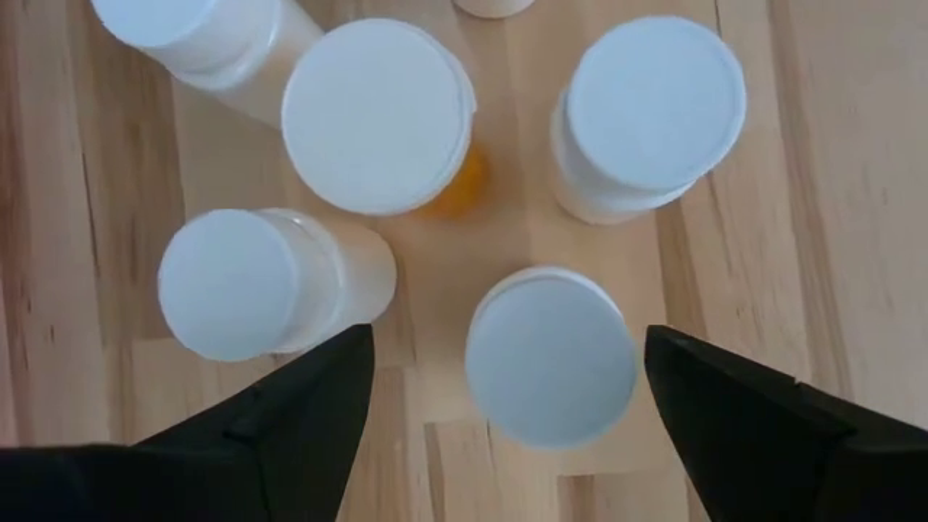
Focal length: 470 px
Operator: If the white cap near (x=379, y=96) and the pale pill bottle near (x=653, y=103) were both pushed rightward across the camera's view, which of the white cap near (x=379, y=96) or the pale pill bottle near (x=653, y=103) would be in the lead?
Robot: The pale pill bottle
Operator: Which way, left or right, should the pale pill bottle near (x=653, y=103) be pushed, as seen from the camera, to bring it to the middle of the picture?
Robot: Left
